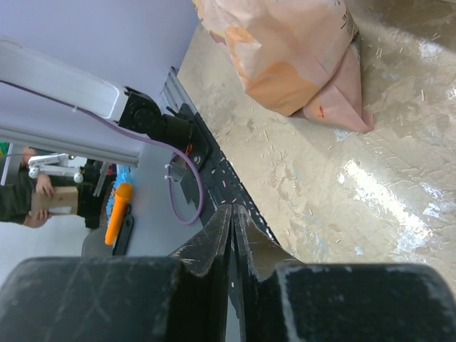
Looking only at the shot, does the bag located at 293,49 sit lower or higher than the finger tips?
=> Higher.
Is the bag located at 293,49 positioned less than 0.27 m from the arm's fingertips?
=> Yes.
